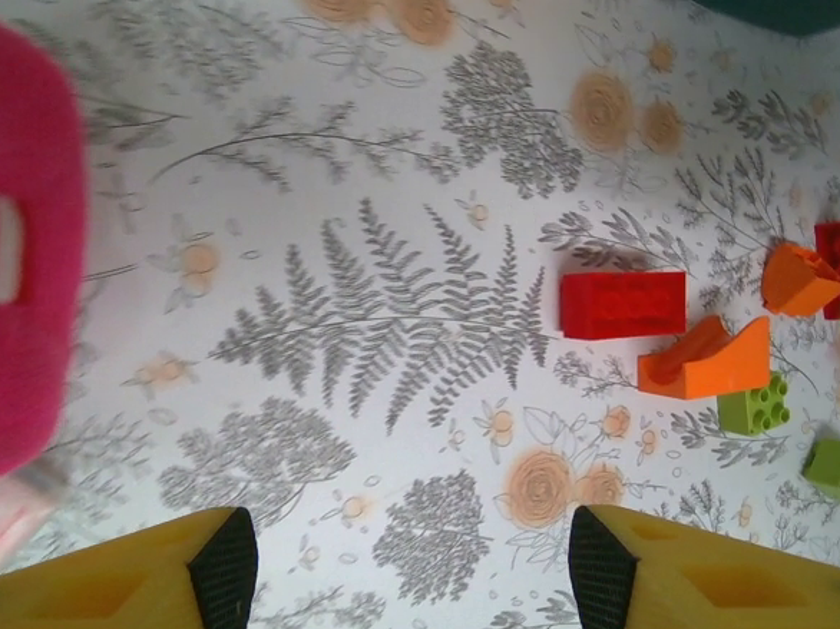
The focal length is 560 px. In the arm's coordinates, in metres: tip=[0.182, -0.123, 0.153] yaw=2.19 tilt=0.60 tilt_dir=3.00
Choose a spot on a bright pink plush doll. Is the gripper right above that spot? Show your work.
Bright pink plush doll: at (3, 255)
Going straight down, the gripper lands at: (259, 405)
Error right in the image ~ -0.075 m
Error up in the image ~ 0.053 m
Image right, in the arm's axes = (cos(yaw), sin(yaw)) = (cos(2.19), sin(2.19)) = (-0.580, 0.814)
Image up, in the arm's axes = (-sin(yaw), cos(yaw)) = (-0.814, -0.580)
Move = error right * image right + error up * image up = -0.075 * (-0.580, 0.814) + 0.053 * (-0.814, -0.580) = (0.000, -0.092) m
Target = tip + move = (0.182, -0.123) + (0.000, -0.092) = (0.182, -0.215) m
Length of the move = sqrt(0.000**2 + (-0.092)**2) = 0.092 m
Lined up (within 0.02 m)? 0.092 >= 0.02, so no
